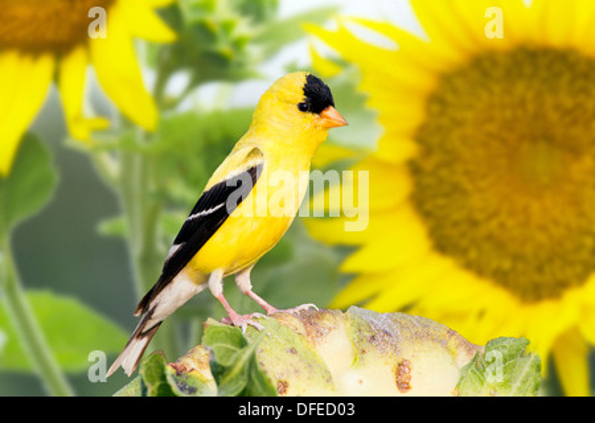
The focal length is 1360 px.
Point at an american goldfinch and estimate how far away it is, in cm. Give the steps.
Pixel: (239, 206)
Endpoints: (131, 373), (321, 82)
Size in the image = √((321 − 131)² + (373 − 82)²) = 348 px
Physical size ≈ 12.0 cm
Depth = focal length × physical size ÷ size in the image = 1360 × 12.0 ÷ 348 = 46.9 cm
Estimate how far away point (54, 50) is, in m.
0.585
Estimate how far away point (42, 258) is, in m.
0.651
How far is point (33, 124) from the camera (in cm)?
58.7
